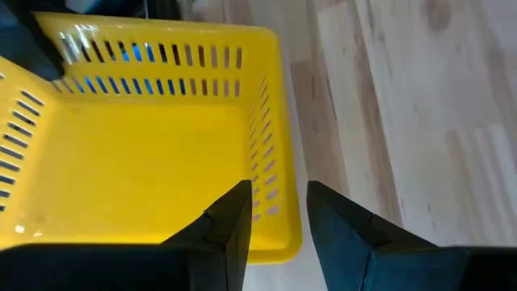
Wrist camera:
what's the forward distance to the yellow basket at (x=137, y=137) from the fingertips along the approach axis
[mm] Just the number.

112

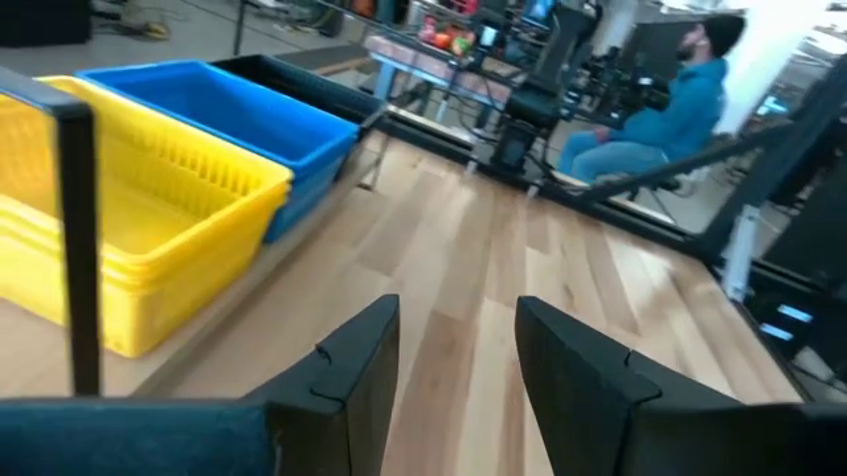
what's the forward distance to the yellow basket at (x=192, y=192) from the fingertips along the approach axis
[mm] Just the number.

160

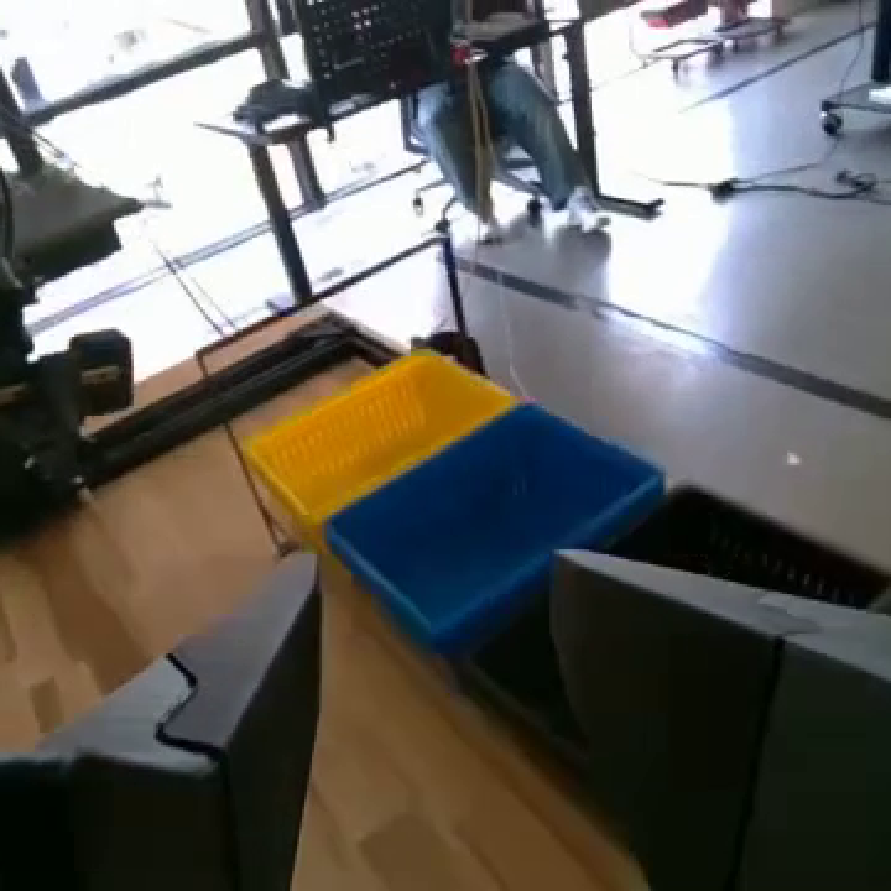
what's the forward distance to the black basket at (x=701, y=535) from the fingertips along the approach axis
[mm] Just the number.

265

